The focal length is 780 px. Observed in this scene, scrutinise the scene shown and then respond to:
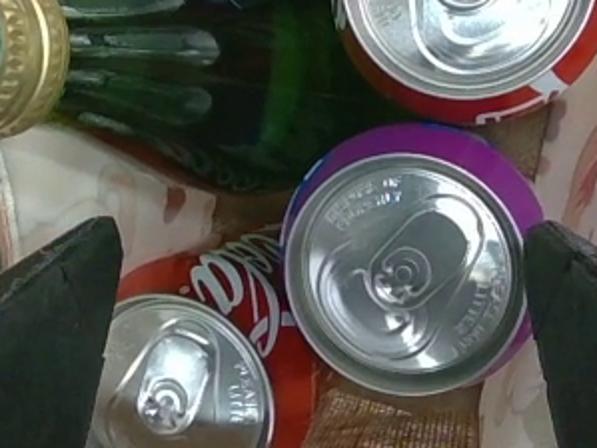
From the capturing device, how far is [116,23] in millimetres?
148

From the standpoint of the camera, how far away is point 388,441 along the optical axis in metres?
0.25

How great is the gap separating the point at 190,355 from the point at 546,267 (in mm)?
90

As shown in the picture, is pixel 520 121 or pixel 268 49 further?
pixel 520 121

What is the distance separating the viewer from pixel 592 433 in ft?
0.38

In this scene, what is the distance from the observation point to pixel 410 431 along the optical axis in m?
0.26

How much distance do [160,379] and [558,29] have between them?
12.1 cm

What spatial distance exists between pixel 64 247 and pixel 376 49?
0.08 metres

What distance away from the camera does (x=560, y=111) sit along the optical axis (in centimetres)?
24.7

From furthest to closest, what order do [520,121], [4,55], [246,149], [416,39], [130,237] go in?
[520,121]
[130,237]
[246,149]
[416,39]
[4,55]

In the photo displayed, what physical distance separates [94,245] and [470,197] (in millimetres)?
80

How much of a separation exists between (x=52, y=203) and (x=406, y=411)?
150 mm

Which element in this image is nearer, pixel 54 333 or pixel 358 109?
pixel 54 333

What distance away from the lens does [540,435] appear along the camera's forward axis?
165 millimetres

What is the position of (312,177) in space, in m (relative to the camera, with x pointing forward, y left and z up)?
(0.187, -0.003, 0.011)

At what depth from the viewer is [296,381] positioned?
0.20m

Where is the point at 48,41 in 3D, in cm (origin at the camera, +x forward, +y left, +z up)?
(11.9, 3.9, 2.8)

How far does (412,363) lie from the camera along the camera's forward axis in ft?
0.59

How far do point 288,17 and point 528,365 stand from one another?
0.328ft

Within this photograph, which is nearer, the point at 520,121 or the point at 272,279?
the point at 272,279

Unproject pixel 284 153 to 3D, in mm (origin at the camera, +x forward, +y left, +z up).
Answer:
(201, 4, 18)

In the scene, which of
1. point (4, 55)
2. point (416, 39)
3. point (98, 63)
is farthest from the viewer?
point (416, 39)

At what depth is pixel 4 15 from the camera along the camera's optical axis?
0.367 feet
